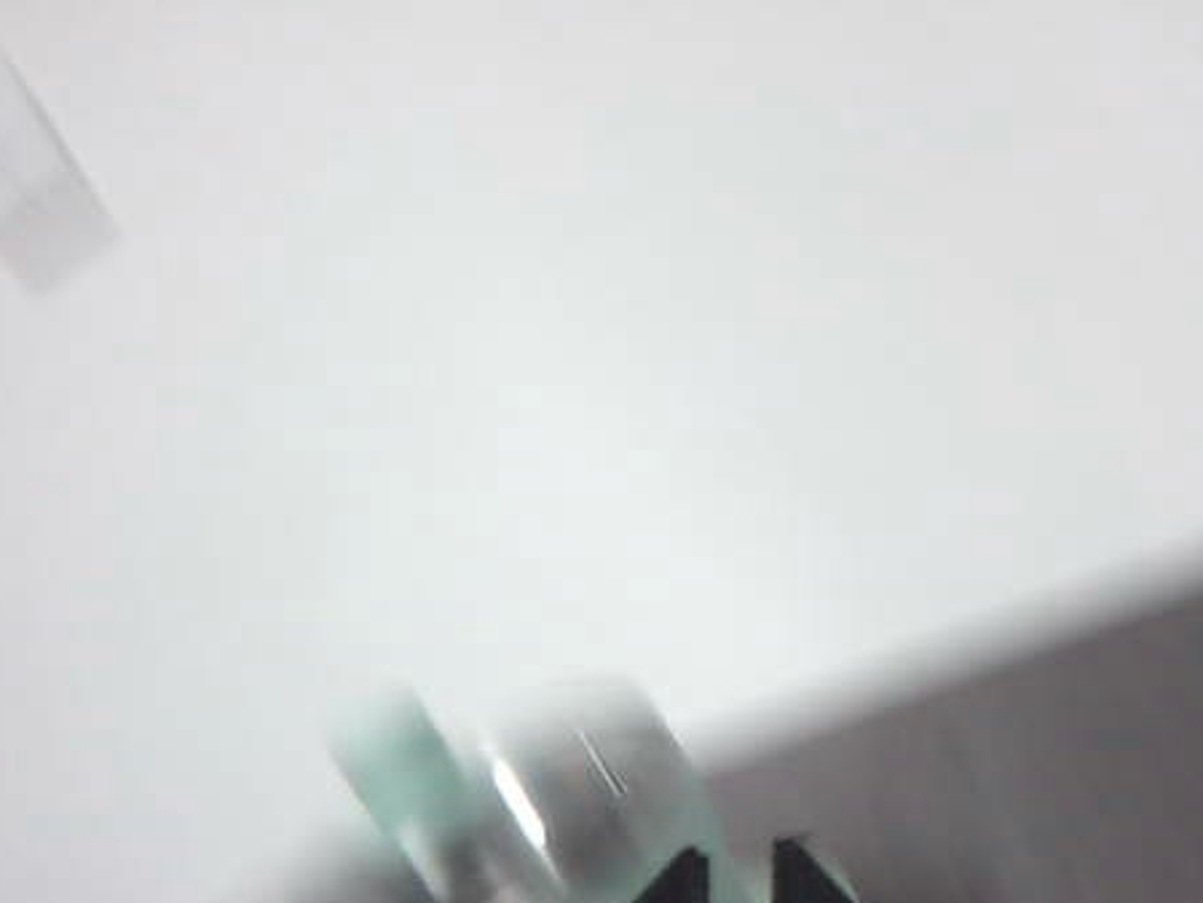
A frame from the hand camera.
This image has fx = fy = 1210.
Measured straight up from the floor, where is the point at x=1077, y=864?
0.000m

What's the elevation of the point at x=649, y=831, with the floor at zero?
0.141m

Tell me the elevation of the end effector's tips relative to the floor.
0.203m

